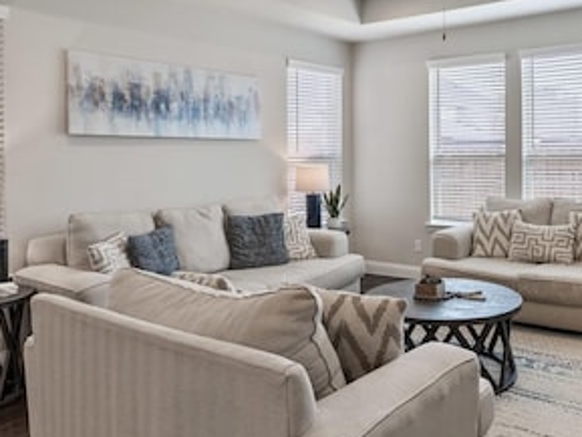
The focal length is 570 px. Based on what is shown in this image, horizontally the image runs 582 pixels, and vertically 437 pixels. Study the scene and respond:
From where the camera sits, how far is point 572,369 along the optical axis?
330 centimetres

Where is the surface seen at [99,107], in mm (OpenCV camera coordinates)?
(-1314, -808, 4324)

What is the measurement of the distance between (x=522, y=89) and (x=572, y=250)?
163cm

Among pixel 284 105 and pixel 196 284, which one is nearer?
pixel 196 284

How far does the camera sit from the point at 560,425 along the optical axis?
8.76ft

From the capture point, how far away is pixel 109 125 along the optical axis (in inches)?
173

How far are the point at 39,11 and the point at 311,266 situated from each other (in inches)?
101

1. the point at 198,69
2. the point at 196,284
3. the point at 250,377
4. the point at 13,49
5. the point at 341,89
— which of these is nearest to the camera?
the point at 250,377

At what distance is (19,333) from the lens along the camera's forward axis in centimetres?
356

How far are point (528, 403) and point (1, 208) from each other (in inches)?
131

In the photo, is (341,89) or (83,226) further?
(341,89)

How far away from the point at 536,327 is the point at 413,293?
51.0 inches

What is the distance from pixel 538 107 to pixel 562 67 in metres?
0.42

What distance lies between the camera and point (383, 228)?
6.22m

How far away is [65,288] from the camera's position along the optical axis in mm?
3397

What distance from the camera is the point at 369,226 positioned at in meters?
6.35

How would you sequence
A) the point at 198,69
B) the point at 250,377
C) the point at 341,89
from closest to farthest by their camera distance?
the point at 250,377 → the point at 198,69 → the point at 341,89

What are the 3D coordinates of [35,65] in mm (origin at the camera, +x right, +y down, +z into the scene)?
(-1626, -1023, 4030)

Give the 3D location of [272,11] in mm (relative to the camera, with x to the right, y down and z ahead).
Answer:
(-133, -1814, 4942)

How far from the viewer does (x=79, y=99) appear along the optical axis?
13.8 feet

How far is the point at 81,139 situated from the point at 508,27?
12.3 ft

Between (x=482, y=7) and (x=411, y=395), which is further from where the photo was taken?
(x=482, y=7)

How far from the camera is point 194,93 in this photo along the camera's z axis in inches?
191
